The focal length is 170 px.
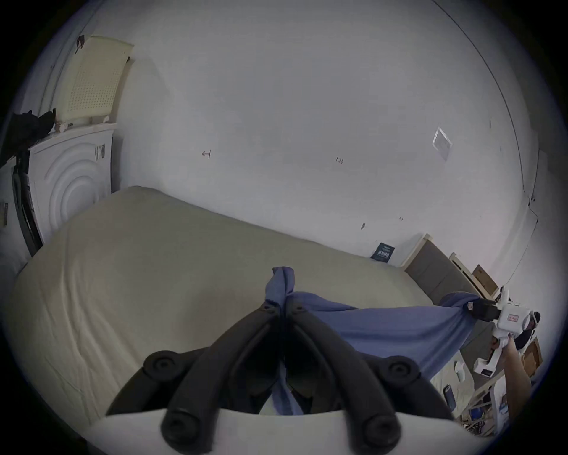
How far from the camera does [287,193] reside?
0.856m

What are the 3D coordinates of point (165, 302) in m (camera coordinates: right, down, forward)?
(-0.307, 0.193, 0.336)

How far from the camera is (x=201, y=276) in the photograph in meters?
0.464

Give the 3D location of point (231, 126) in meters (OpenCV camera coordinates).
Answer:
(-0.248, -0.481, 0.676)

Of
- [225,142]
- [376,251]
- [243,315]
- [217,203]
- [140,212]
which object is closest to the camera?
[243,315]

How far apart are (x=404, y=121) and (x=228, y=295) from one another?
1.190 meters

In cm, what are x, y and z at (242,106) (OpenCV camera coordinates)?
(-19.5, -56.5, 63.3)

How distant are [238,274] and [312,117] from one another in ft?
2.455

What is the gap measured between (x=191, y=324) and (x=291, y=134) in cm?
82.4

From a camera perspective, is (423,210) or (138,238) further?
(423,210)

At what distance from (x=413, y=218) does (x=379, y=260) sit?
0.406 meters

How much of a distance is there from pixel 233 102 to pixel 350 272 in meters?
1.015

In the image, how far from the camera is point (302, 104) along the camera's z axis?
25.29 inches

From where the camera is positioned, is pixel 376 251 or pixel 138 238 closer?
pixel 138 238

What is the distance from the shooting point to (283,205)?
885mm

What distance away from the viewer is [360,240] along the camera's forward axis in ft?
3.394

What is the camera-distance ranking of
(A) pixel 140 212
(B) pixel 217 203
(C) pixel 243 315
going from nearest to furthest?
(C) pixel 243 315 → (A) pixel 140 212 → (B) pixel 217 203

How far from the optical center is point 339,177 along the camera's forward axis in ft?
2.719

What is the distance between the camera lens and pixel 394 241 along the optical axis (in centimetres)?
106.6

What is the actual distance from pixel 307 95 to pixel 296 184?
45.6 centimetres

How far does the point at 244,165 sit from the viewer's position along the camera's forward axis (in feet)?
2.538

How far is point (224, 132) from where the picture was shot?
2.254 feet

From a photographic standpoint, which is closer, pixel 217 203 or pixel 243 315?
pixel 243 315
